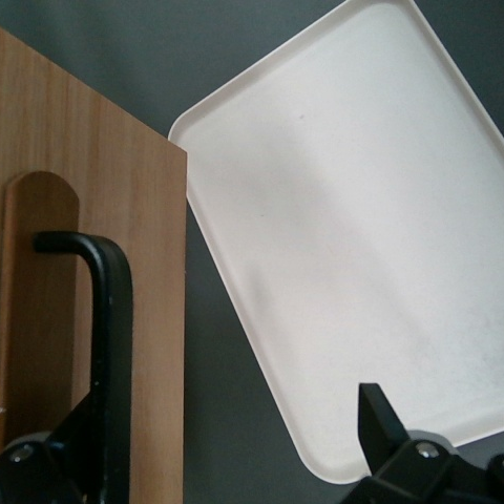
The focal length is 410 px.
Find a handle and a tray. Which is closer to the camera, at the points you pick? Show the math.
Handle: pixel (113, 314), depth ≈ 12.6 cm
Tray: pixel (381, 210), depth ≈ 35.7 cm
Depths: 12.6 < 35.7
Closer to the camera: handle
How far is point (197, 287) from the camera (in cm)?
41.6
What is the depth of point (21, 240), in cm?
13.9
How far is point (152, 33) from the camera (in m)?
0.45
